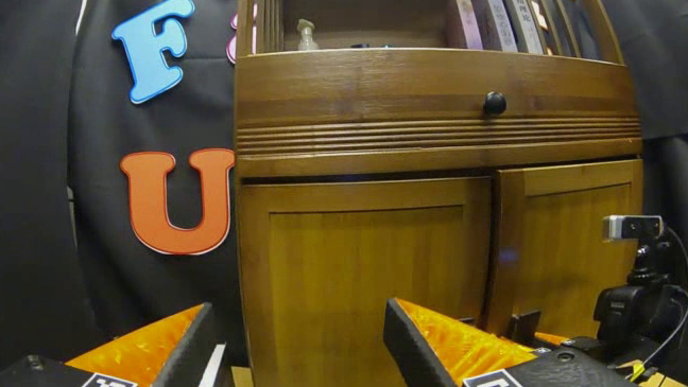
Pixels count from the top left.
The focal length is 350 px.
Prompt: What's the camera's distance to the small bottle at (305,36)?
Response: approximately 24.7 inches

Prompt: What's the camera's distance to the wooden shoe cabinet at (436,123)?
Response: approximately 13.2 inches

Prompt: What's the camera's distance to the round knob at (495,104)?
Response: approximately 12.8 inches

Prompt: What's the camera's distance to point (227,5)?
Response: approximately 28.0 inches

